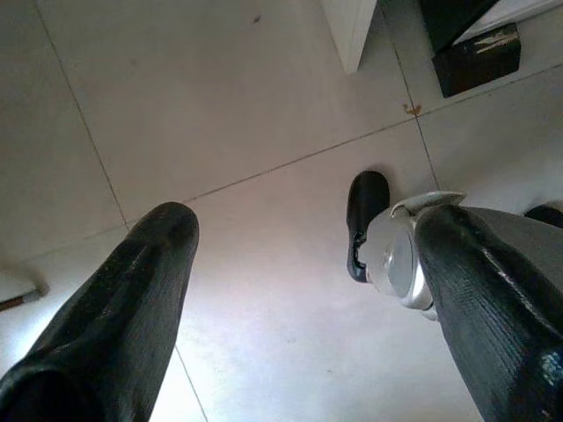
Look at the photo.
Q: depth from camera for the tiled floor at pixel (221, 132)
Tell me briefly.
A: In camera coordinates, the tiled floor at pixel (221, 132) has a depth of 63.8 cm.
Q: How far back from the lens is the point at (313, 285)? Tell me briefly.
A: The z-distance from the camera to the point at (313, 285) is 65.9 cm.
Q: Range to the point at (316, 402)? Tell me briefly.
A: From the lens, the point at (316, 402) is about 69.6 cm away.
